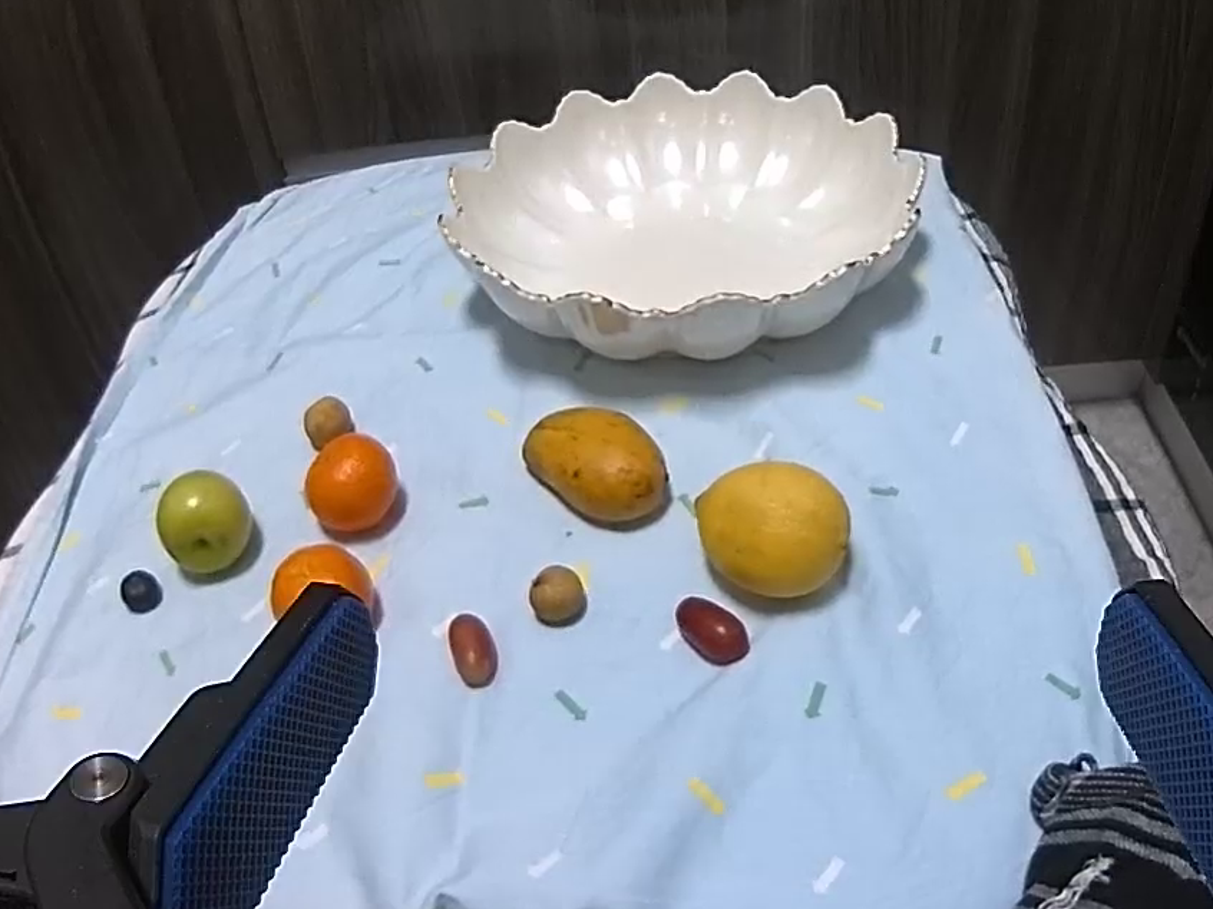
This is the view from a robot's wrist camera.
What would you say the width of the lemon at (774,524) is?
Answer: ~5.8 cm
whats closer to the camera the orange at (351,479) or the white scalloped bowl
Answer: the orange
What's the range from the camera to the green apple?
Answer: ~34.4 cm
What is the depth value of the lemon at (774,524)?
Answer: ~32.9 cm
